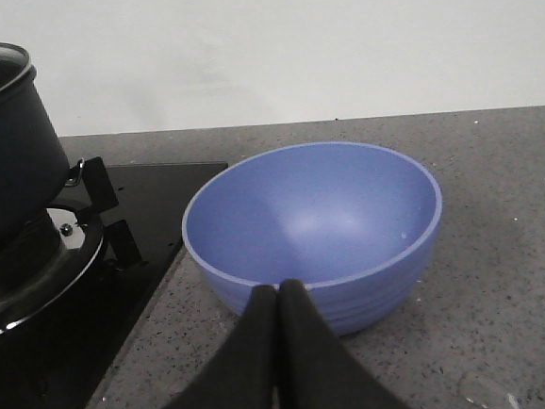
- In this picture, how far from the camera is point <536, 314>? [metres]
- 0.262 m from the camera.
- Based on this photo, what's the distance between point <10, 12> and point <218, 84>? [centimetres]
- Best guess: 25.9 cm.
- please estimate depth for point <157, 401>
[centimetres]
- That's 25.9 cm.
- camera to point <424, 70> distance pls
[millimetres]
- Roughly 500 mm from the viewpoint.
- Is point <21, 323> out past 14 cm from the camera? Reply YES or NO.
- YES
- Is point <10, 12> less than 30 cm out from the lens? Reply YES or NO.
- NO
